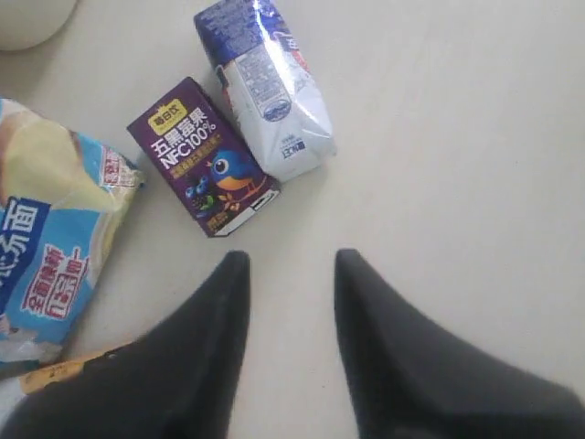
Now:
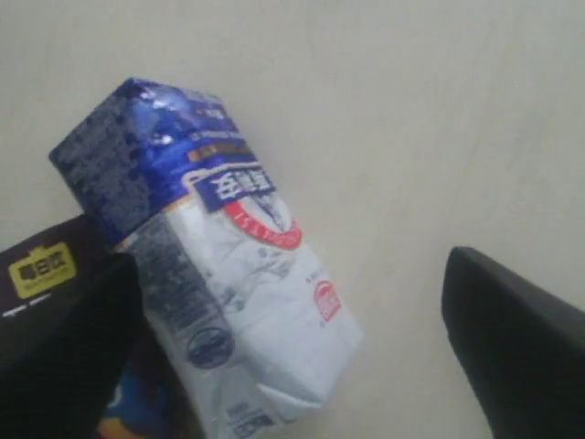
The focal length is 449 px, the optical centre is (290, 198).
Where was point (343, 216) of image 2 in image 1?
[347, 83]
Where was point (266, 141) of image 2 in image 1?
[306, 39]
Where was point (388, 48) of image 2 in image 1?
out of view
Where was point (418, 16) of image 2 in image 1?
out of view
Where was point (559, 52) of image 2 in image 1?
out of view
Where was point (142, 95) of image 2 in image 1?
out of view
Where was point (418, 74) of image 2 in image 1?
out of view
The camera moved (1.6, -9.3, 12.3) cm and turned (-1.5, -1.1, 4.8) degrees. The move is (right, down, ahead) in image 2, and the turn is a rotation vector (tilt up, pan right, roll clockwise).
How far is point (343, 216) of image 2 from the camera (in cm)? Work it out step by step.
Match in image 1: (347, 83)
Lens distortion: small
Without the rotation = (347, 83) rotated by (1.5, 1.1, -4.8) degrees = (346, 65)
Disparity in y = 65 - 216 = -151 px
Pixels from centre = 65 - 198 = -133 px
Depth = (focal length × move down - pixels from centre × move ahead) / disparity = (449 × (-9.3) - (-133) × 12.3) / (-151) = (-4175.7 - (-1635.9)) / (-151) = -2539.8 / (-151) = 16.8 cm
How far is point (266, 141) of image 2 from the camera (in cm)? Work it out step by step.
Match in image 1: (306, 39)
Lens distortion: small
Without the rotation = (306, 39) rotated by (1.5, 1.1, -4.8) degrees = (301, 24)
Disparity in y = 24 - 141 = -117 px
Pixels from centre = 24 - 198 = -174 px
Depth = (focal length × move down - pixels from centre × move ahead) / disparity = (449 × (-9.3) - (-174) × 12.3) / (-117) = (-4175.7 - (-2140.2)) / (-117) = -2035.5 / (-117) = 17.4 cm
